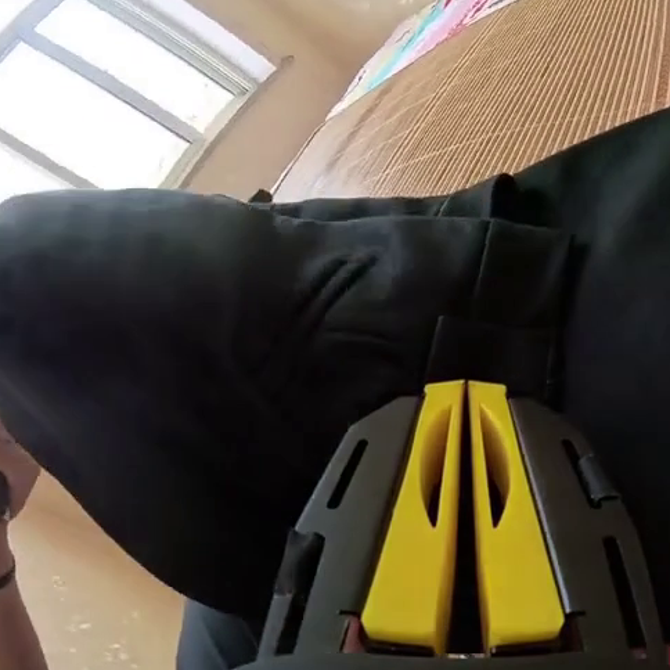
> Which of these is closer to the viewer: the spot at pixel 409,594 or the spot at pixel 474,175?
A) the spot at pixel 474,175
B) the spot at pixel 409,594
B)
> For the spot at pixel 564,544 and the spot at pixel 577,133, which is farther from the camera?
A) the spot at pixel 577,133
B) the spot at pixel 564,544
A)
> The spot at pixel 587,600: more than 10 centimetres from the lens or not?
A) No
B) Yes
A)
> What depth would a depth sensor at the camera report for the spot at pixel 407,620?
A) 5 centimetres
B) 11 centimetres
A)
